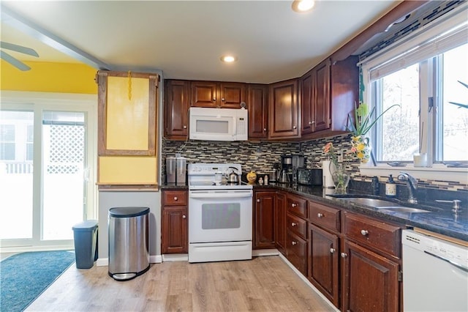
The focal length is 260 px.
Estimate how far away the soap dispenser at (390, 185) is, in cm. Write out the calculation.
Endpoints: (390, 174), (390, 196)
Real size ≈ 17.3 cm
Size in the image = 196 - 174 = 22 px
Depth = focal length × real size / size in the image = 260 × 17.3 / 22 = 204.5 cm
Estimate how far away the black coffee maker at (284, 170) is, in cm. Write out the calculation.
Endpoints: (287, 155), (284, 183)
Real size ≈ 38.6 cm
Size in the image = √((287 - 284)² + (183 - 155)²) = 28 px
Depth = focal length × real size / size in the image = 260 × 38.6 / 28 = 358.4 cm
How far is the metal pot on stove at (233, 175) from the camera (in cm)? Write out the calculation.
Endpoints: (232, 166), (232, 183)
Real size ≈ 22.4 cm
Size in the image = 183 - 166 = 17 px
Depth = focal length × real size / size in the image = 260 × 22.4 / 17 = 342.6 cm
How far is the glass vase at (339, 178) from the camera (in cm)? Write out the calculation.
Endpoints: (332, 163), (341, 193)
Real size ≈ 30.1 cm
Size in the image = √((341 - 332)² + (193 - 163)²) = 31 px
Depth = focal length × real size / size in the image = 260 × 30.1 / 31 = 252.5 cm
